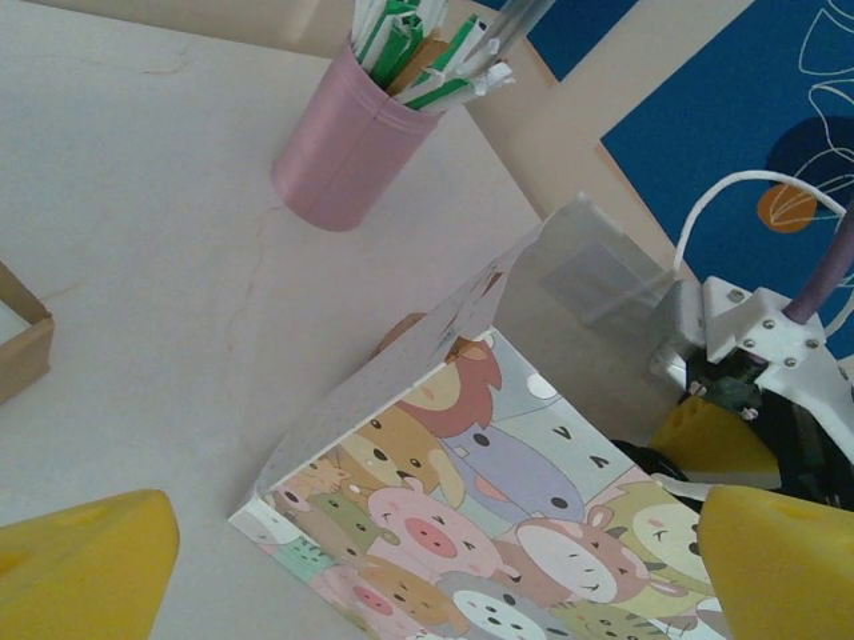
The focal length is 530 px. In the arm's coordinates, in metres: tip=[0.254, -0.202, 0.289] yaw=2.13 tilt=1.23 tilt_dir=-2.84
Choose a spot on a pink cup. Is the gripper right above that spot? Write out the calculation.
Pink cup: pixel (354, 139)
Where the gripper would land: below the image
Error right in the image ≈ 0.031 m
Error up in the image ≈ 0.361 m
Image right, in the arm's axes = (cos(yaw), sin(yaw)) = (cos(2.13), sin(2.13)) = (-0.531, 0.848)
Image up, in the arm's axes = (-sin(yaw), cos(yaw)) = (-0.848, -0.531)
Move = error right * image right + error up * image up = 0.031 * (-0.531, 0.848) + 0.361 * (-0.848, -0.531) = (-0.323, -0.165) m
Target = tip + move = (0.254, -0.202) + (-0.323, -0.165) = (-0.069, -0.367) m
Distance to move = sqrt((-0.323)^2 + (-0.165)^2) = 0.363 m
Lined up (within 0.02 m)? 0.363 >= 0.02, so no
